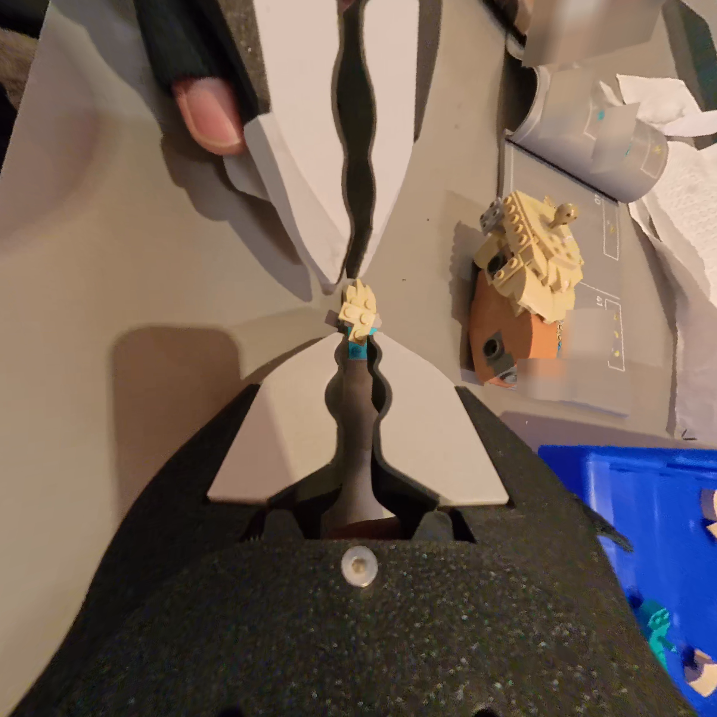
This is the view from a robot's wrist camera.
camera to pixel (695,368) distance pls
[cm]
24.4

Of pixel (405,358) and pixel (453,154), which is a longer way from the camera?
pixel (453,154)

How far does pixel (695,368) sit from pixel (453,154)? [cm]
25.9

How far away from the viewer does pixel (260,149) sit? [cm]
8.9

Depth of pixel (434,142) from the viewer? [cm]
20.7

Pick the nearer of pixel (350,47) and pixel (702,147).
pixel (350,47)

